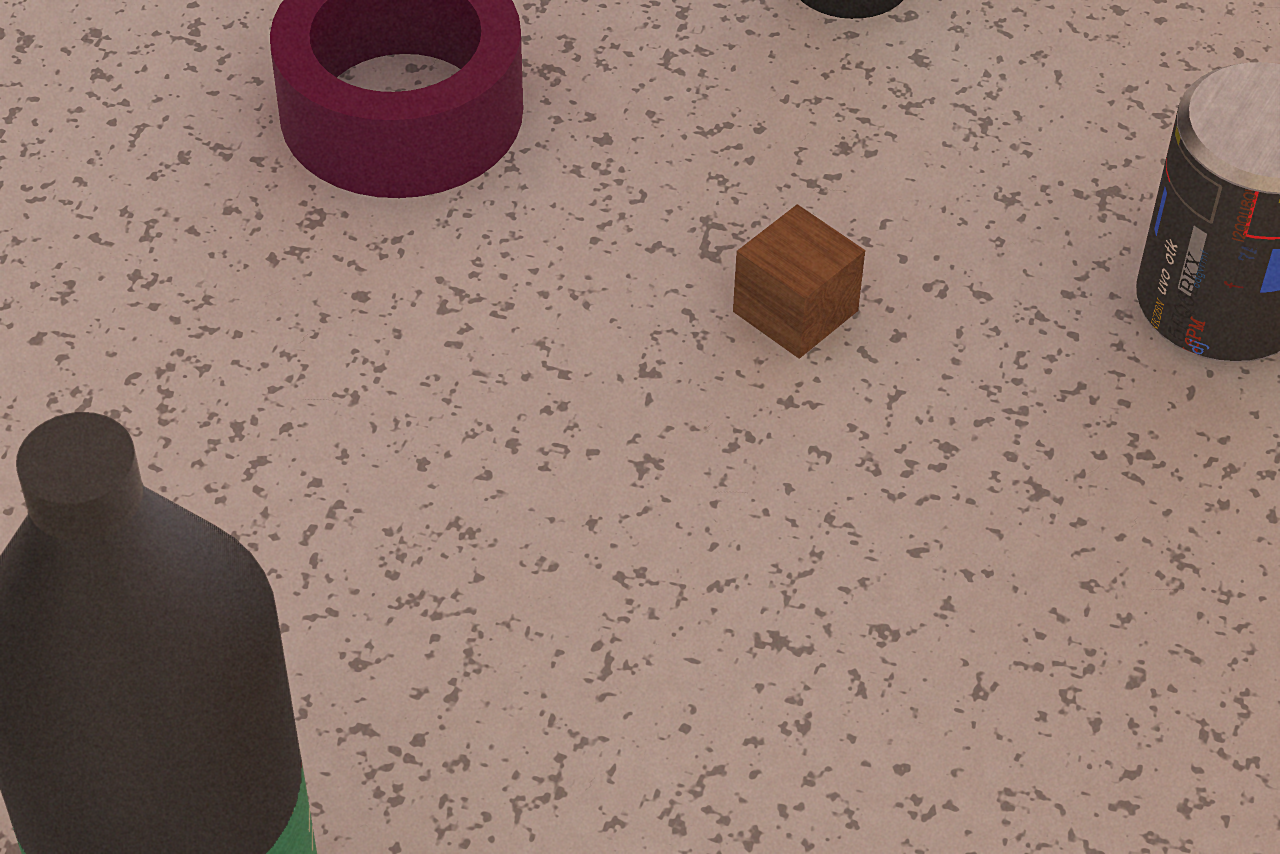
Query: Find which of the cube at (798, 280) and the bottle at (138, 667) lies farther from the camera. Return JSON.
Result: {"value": "cube"}
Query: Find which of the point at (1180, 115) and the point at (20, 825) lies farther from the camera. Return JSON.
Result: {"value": "point at (1180, 115)"}
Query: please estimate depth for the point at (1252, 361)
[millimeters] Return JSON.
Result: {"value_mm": 1100}
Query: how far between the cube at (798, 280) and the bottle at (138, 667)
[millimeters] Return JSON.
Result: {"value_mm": 452}
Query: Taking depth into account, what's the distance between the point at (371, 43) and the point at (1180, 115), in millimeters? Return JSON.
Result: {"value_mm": 381}
